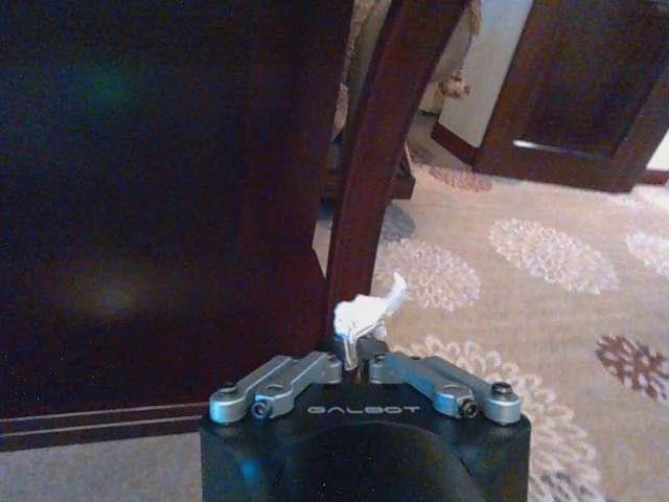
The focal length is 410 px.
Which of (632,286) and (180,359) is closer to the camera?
(180,359)

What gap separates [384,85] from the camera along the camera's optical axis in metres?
0.463

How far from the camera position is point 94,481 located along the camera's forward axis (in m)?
0.588

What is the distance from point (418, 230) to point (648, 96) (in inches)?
54.54

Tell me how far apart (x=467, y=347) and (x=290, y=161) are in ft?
1.930

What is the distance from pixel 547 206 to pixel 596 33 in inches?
28.74

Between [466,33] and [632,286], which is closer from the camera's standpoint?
[466,33]

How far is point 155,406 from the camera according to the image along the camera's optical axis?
63.0cm

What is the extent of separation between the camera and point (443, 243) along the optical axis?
4.430 ft

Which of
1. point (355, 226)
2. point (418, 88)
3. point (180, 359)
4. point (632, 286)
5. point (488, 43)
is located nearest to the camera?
point (418, 88)

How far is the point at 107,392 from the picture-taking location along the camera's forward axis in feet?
2.092

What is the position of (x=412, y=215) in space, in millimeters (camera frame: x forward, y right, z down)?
(1487, 296, -138)

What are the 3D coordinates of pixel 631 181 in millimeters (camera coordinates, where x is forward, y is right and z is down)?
(2095, 1553, -375)

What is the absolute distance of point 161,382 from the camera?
667 millimetres

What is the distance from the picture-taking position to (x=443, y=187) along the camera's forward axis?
176.7cm

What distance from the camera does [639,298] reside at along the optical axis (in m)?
1.272

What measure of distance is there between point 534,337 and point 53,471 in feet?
3.356

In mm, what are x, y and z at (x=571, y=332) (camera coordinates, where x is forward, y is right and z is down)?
(1069, 632, 205)

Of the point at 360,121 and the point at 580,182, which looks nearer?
the point at 360,121

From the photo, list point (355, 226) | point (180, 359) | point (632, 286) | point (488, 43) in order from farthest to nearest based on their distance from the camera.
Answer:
point (488, 43) → point (632, 286) → point (180, 359) → point (355, 226)

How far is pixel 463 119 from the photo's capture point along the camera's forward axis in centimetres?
212.5

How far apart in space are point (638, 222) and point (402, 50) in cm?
191.1

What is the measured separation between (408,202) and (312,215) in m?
0.728
